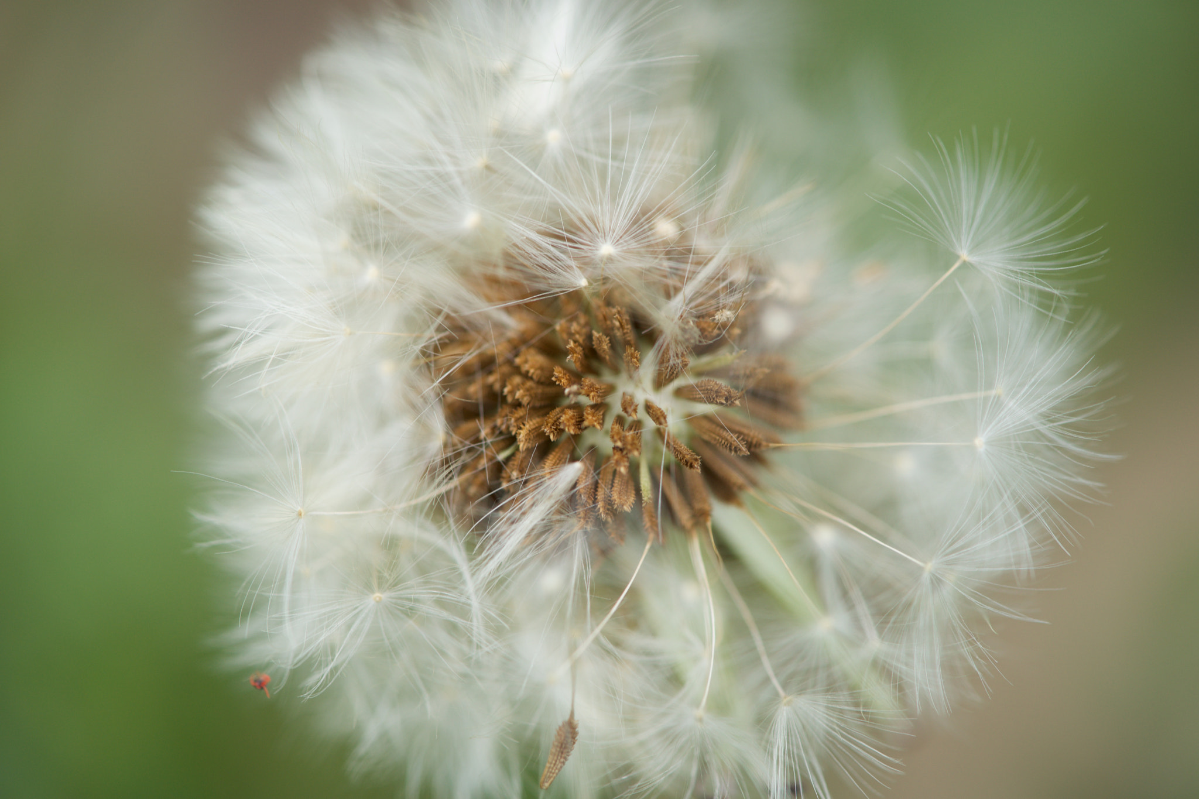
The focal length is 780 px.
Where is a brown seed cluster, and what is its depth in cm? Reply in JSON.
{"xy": [608, 412], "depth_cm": 3.3}
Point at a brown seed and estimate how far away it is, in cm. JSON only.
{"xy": [560, 750], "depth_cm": 3.1}
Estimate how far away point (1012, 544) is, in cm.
3.5
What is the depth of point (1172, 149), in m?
0.044
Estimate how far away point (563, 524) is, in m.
0.031
